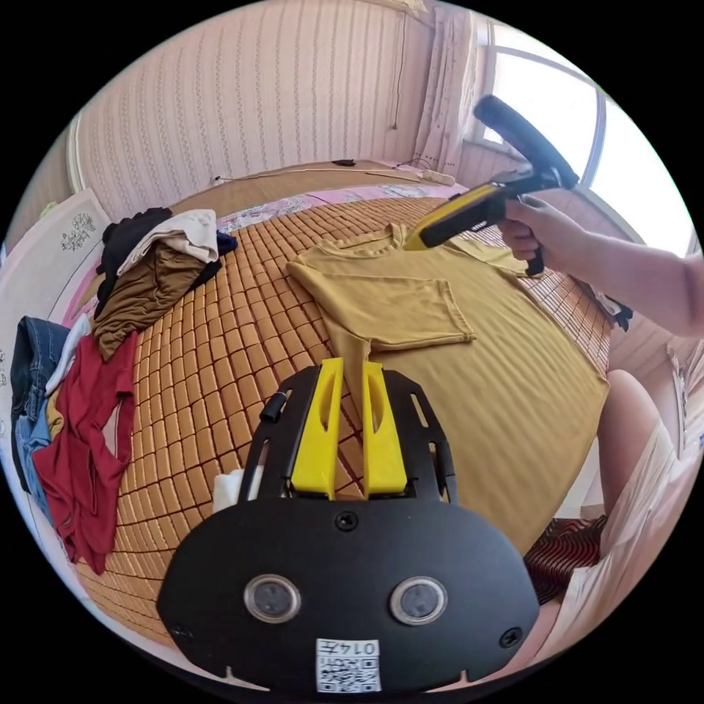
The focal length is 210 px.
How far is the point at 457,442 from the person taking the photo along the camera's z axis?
18.8 cm

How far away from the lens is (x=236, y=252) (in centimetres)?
36.5

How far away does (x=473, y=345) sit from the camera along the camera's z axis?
255 mm

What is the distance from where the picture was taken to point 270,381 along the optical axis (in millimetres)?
216

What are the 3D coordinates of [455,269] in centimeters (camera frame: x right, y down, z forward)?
(19.6, -17.4, 35.2)

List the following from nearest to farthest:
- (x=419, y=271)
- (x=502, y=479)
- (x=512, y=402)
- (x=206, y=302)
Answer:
1. (x=502, y=479)
2. (x=512, y=402)
3. (x=206, y=302)
4. (x=419, y=271)

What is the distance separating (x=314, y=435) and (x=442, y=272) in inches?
14.61

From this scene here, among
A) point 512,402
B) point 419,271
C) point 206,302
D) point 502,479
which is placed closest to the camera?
point 502,479

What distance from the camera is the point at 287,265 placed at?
1.046 ft

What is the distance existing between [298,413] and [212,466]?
0.545ft

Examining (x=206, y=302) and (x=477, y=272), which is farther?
(x=477, y=272)

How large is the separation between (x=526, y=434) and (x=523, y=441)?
1.2cm

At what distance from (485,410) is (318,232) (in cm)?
45.4

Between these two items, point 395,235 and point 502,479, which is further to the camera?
point 395,235

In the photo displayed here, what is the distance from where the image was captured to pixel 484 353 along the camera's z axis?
24.9 centimetres

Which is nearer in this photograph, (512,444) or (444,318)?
(512,444)

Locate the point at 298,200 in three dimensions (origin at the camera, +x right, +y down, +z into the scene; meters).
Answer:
(-0.188, -0.522, 0.547)

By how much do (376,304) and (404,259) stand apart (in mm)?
141

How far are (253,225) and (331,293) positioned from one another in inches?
15.18

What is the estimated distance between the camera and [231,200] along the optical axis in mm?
613

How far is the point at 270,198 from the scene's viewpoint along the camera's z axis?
1.904 ft

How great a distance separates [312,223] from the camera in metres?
0.434

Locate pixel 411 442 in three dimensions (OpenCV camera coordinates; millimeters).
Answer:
(22, 32, 73)
